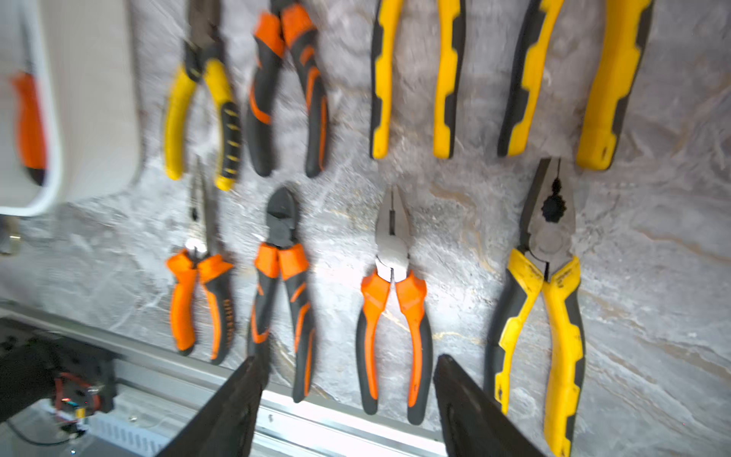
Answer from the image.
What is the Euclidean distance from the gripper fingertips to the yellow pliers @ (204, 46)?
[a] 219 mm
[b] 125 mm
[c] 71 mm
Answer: [a]
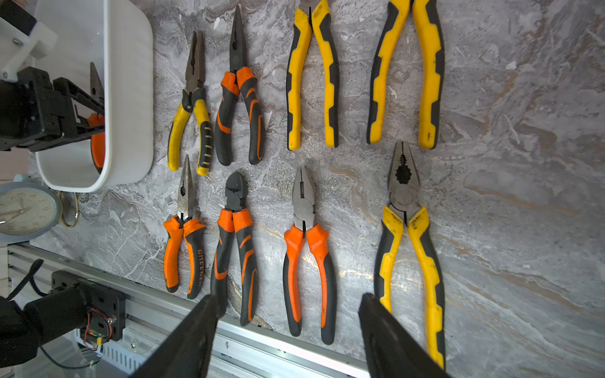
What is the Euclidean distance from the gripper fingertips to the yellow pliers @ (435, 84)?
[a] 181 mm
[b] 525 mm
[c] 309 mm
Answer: [a]
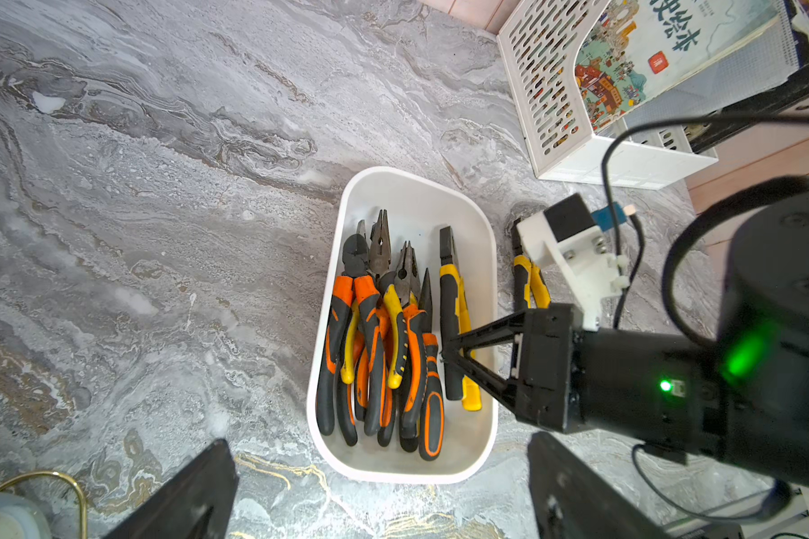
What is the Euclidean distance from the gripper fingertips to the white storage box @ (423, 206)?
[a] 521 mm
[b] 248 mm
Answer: [b]
